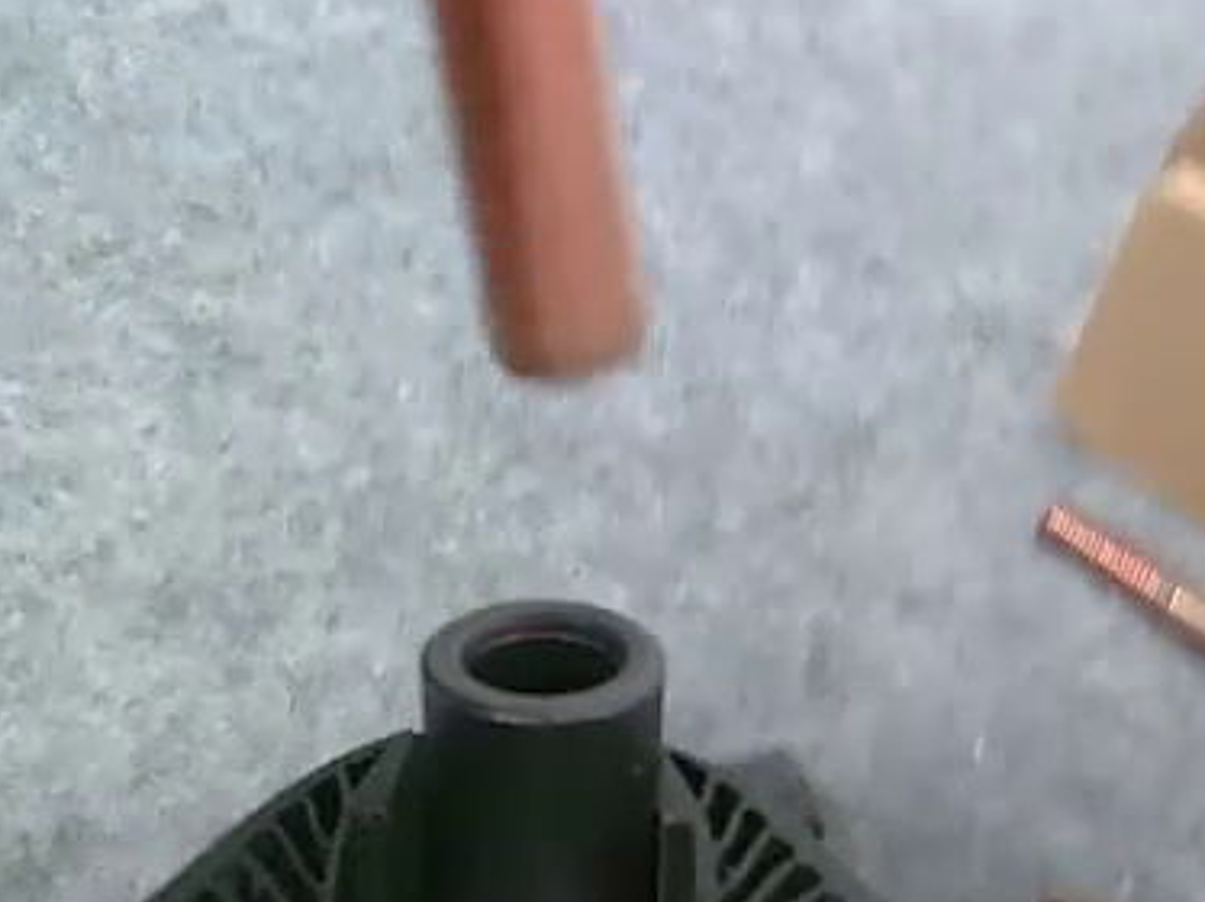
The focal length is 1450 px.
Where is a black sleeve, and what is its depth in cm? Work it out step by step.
Location: (536, 887)
Endpoints: (439, 844), (658, 844)
Size in the image = 658 - 439 = 219 px
True size ≈ 1.8 cm
Distance = focal length × true size / size in the image = 1450 × 1.8 / 219 = 11.9 cm
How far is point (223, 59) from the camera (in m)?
0.366
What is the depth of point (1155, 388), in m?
0.292
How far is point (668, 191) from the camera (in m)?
0.351
